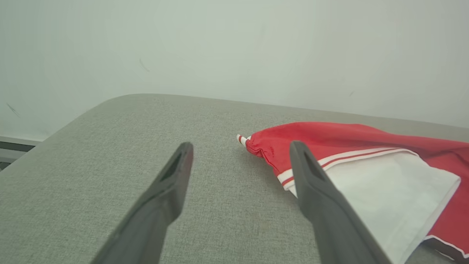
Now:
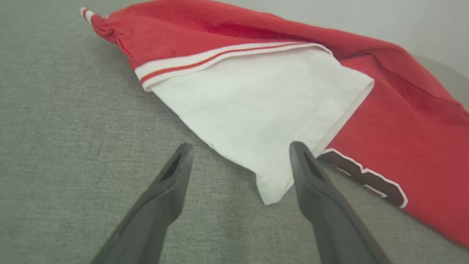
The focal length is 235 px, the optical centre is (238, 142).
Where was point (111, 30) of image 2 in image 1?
[259, 149]
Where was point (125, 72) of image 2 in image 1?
[262, 174]
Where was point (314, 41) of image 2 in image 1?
[401, 146]
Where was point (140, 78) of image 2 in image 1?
[281, 181]
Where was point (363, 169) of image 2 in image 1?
[464, 254]
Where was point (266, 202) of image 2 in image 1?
out of view
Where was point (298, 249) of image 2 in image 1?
out of view
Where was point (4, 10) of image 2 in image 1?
[178, 132]
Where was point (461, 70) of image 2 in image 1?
out of view
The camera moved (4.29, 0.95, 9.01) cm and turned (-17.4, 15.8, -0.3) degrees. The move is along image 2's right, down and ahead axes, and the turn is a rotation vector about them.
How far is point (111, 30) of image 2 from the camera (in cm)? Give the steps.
In image 1: (259, 149)
Lens distortion: small
With the camera's turn undone = (259, 149) rotated by (17.4, -15.8, 0.3) degrees = (193, 75)
Disparity in x = 193 − 111 = 82 px
Pixels from centre = 193 − 238 = -45 px
Depth = (focal length × move right − pixels from centre × move ahead) / disparity = (235 × 4.29 − (-45) × 9.01) / 82 = (1008.15 − (-405.45)) / 82 = 1413.6 / 82 = 17.2 cm
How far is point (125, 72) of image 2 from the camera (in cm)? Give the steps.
In image 1: (262, 174)
Lens distortion: small
With the camera's turn undone = (262, 174) rotated by (17.4, -15.8, 0.3) degrees = (196, 102)
Disparity in x = 196 − 125 = 71 px
Pixels from centre = 196 − 238 = -42 px
Depth = (focal length × move right − pixels from centre × move ahead) / disparity = (235 × 4.29 − (-42) × 9.01) / 71 = (1008.15 − (-378.42)) / 71 = 1386.57 / 71 = 19.5 cm
